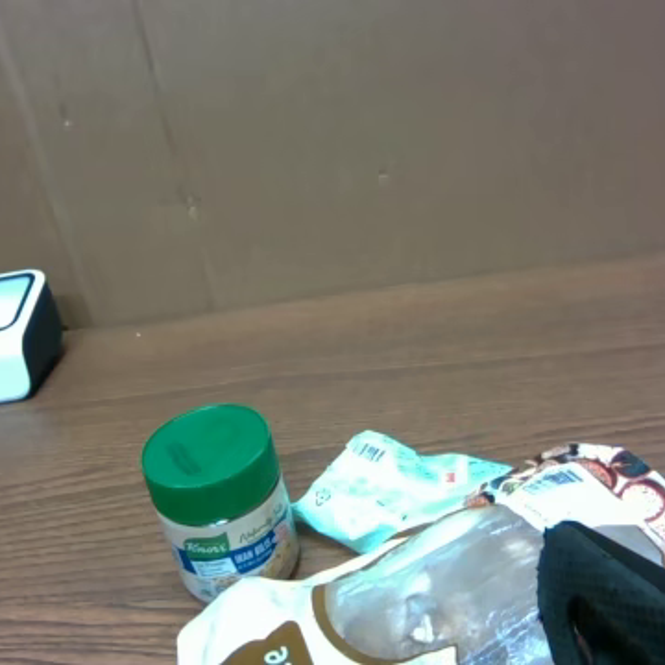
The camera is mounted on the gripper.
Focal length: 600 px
how far is the teal packet in front of gripper along the direction its pointing
=> 192 mm or so.
Distance between end-effector fingertips and the green-lidded jar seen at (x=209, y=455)?
=> Around 193 mm, I'd say.
The teal packet right of the gripper? (yes/no)
=> Yes
